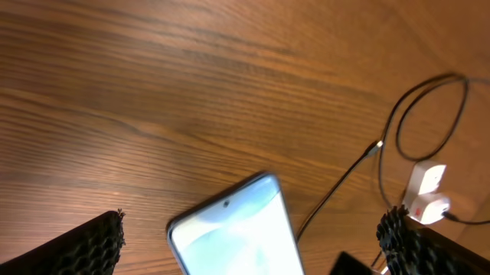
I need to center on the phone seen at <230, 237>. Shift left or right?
Left.
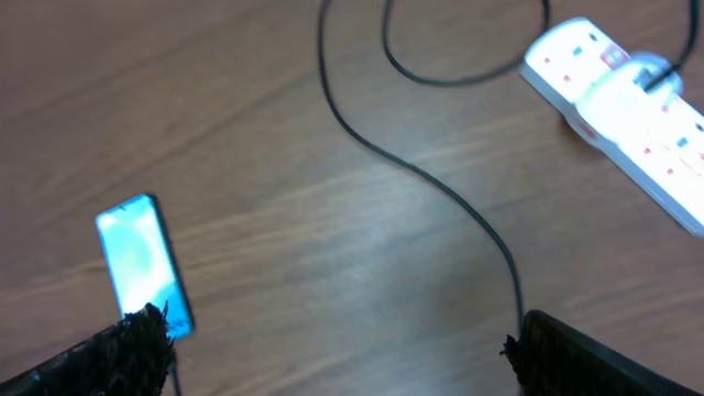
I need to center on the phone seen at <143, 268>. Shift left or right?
Left.
